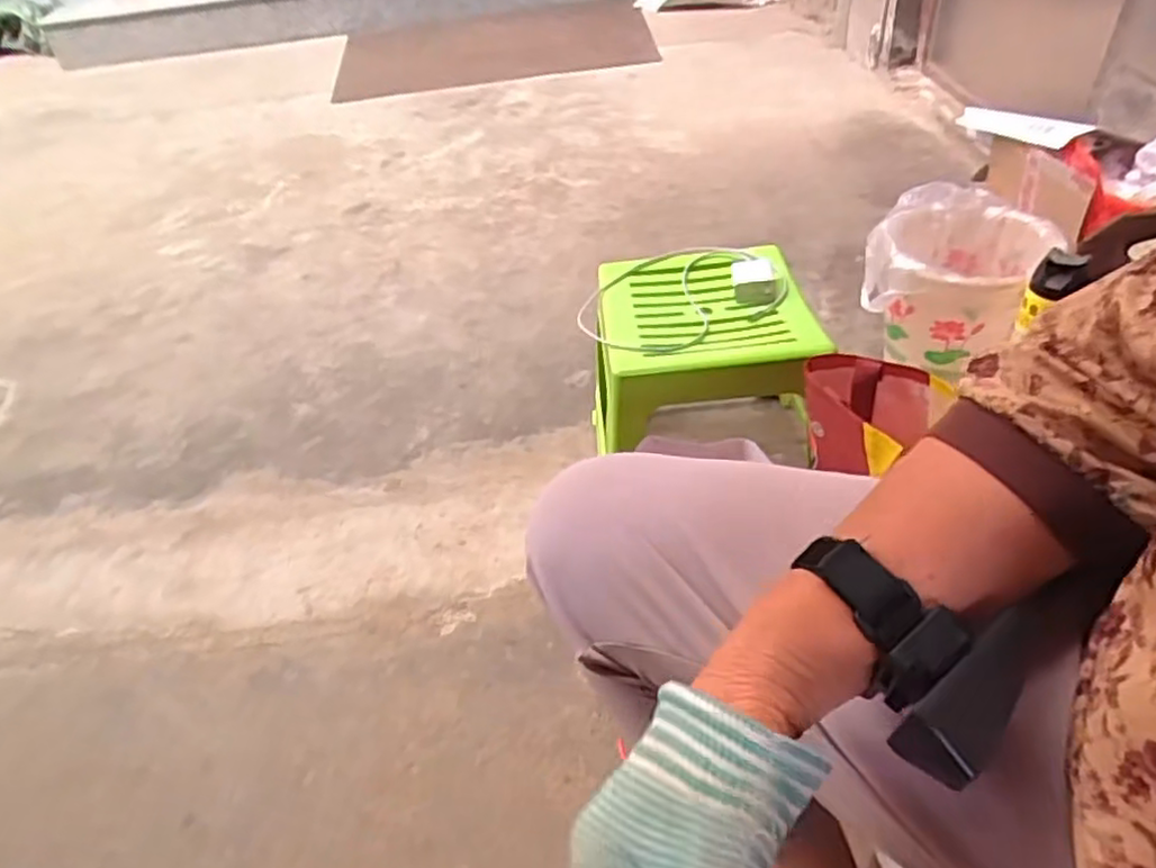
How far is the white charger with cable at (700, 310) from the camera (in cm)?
95.3
